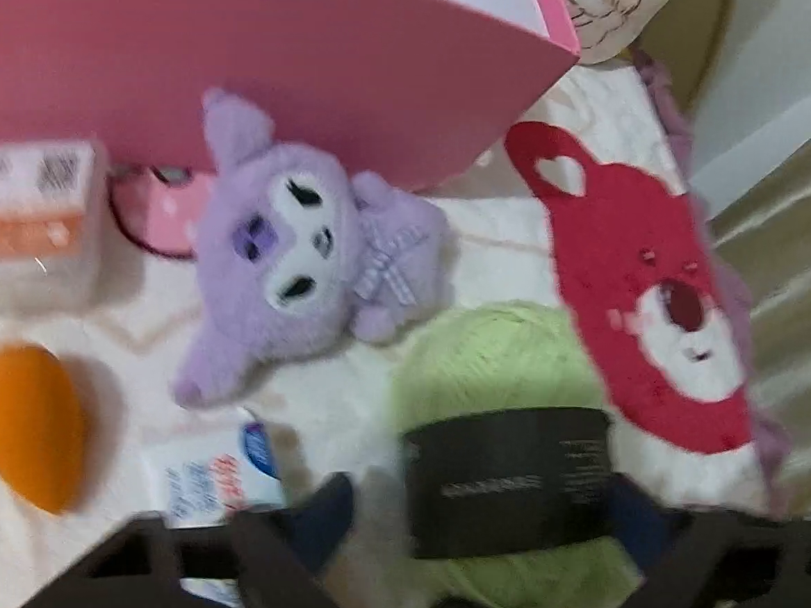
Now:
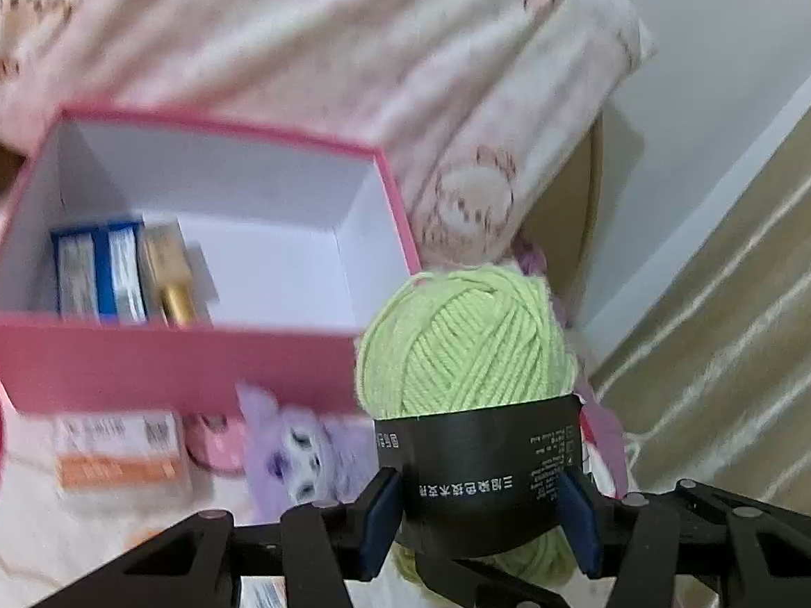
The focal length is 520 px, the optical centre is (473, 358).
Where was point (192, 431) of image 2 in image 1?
[132, 187]
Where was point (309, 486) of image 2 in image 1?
[306, 280]
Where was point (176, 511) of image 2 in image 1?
[72, 313]
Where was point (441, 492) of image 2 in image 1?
moved
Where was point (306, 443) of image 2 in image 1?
[312, 202]
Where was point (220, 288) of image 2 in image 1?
hidden
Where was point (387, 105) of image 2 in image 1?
out of view
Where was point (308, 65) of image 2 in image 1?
out of view
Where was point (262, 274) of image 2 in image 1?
out of view
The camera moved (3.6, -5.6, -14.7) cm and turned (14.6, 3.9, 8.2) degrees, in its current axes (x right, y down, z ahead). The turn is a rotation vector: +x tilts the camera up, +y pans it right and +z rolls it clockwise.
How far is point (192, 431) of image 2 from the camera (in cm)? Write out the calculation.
In image 1: (132, 187)
Lens distortion: too large to triangulate
Depth by eye ≈ 31.6 cm
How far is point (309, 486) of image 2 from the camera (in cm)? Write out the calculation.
In image 1: (306, 280)
Lens distortion: too large to triangulate
Depth by eye ≈ 30.8 cm
